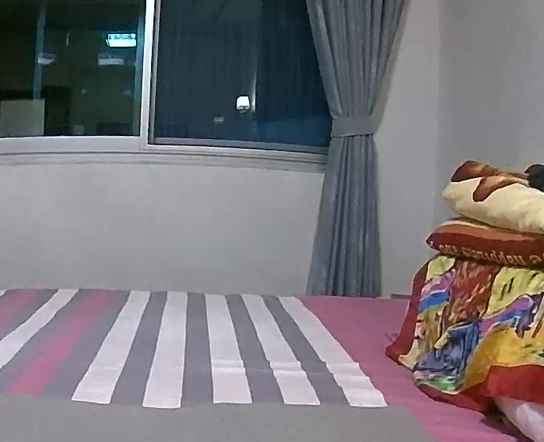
> Pixel column 202, row 228: more than 5 metres from the lens or not?
[a] Yes [b] No
[b] No
> Work out how far pixel column 213, row 76 is from the camera's viewpoint.
[a] 2.3 metres [b] 1.0 metres [c] 0.6 metres [d] 1.5 metres
[a] 2.3 metres
> distance from camera to pixel column 382, row 220?
[a] 6.2 metres [b] 2.4 metres [c] 3.9 metres [d] 1.5 metres
[b] 2.4 metres
> What distance is pixel column 221, row 58 from the camera at?
[a] 1.5 metres [b] 1.0 metres [c] 2.3 metres [d] 3.6 metres
[c] 2.3 metres
> Quick one: depth of pixel column 168, row 160?
[a] 2.3 metres [b] 3.6 metres
[a] 2.3 metres
